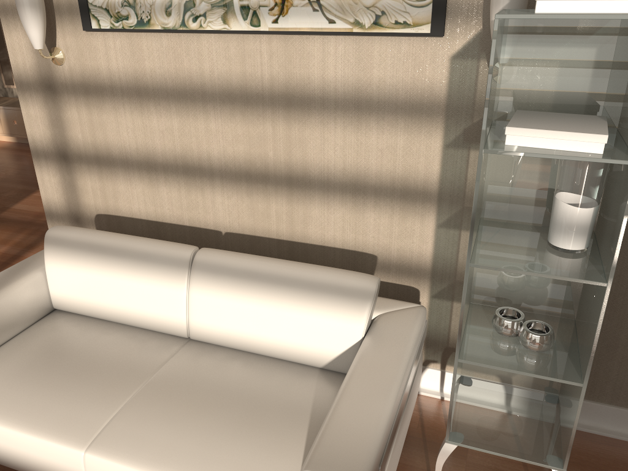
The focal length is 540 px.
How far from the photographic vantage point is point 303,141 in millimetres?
2209

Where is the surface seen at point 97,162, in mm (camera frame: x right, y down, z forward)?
(-1047, -354, 2627)

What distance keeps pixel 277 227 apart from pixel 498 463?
1298 millimetres

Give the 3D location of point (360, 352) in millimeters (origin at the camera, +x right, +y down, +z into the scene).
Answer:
(153, 382, 1779)

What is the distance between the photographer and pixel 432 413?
2.32 meters

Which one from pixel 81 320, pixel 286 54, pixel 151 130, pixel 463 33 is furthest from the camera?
pixel 151 130

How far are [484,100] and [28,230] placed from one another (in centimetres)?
362

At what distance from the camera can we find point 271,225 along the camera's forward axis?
2.42m

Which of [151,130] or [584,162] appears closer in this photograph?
[584,162]

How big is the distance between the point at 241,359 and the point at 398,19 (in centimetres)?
135

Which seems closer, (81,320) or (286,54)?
(286,54)

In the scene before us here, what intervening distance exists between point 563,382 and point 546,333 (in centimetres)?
15

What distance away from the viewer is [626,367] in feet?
6.90

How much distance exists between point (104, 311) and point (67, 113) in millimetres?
990

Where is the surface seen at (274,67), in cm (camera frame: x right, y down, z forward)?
(-15, -66, 213)

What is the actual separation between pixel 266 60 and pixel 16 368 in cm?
149

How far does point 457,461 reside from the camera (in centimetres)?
209

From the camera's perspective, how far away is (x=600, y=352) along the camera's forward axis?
212 centimetres

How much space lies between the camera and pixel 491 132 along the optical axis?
1521mm

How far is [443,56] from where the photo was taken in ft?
6.23

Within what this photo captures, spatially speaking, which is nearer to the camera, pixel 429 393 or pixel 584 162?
pixel 584 162

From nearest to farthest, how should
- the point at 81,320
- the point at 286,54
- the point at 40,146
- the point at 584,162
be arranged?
the point at 584,162
the point at 286,54
the point at 81,320
the point at 40,146

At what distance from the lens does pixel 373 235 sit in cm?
226
